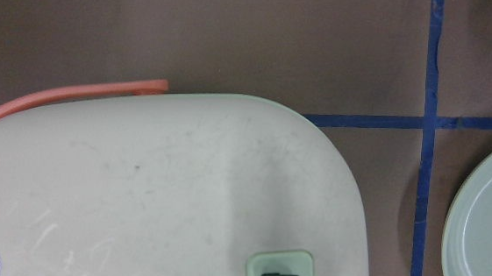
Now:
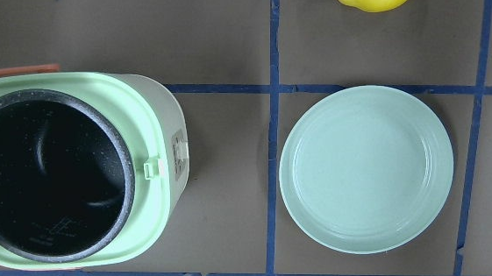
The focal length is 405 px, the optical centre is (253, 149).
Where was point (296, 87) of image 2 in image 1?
[461, 120]
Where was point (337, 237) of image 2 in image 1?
out of view
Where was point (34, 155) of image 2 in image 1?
hidden
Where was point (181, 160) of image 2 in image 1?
hidden
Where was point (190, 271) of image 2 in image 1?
out of view
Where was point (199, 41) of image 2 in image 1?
[327, 54]
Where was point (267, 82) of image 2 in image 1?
[420, 113]
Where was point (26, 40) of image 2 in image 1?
[75, 48]
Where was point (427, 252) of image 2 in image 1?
out of view
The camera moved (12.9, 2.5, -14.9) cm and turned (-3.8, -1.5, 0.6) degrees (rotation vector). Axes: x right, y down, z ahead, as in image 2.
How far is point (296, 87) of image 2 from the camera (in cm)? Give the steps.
Match in image 1: (461, 120)
Lens distortion: small
Corrected for the turn = (461, 120) rotated by (3.8, 1.5, -0.6) degrees = (476, 90)
Disparity in x = 476 - 296 = 180 px
Pixels from centre = 476 - 253 = 223 px
Depth = (focal length * move right - pixels from centre * move ahead) / disparity = (405 * 12.9 - 223 * (-14.9)) / 180 = (5224.5 - (-3322.7)) / 180 = 8547.2 / 180 = 47.5 cm
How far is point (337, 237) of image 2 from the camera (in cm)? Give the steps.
Match in image 1: out of view, so can't triangulate
Depth: about 49.6 cm
